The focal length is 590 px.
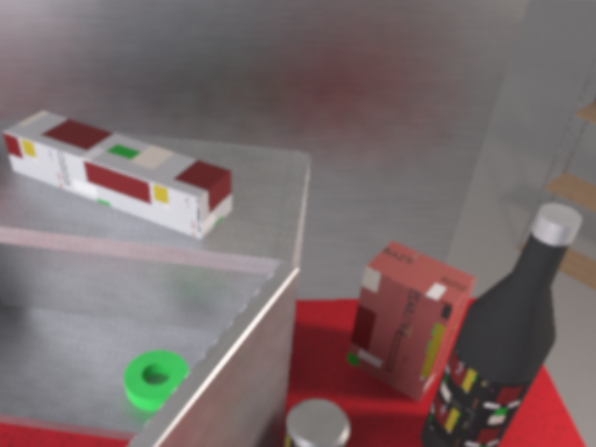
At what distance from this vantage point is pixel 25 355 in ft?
2.15

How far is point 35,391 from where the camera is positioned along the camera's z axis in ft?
2.02

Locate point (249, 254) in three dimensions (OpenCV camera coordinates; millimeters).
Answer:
(-37, 24, 433)

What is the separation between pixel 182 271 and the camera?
658mm

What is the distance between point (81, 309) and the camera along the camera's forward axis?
0.71 m

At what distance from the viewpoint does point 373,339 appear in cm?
66.1

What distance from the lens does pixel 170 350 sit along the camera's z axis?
2.227ft

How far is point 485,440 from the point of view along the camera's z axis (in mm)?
555

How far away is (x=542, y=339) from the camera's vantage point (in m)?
0.48

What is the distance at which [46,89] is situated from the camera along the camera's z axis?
84.3 centimetres
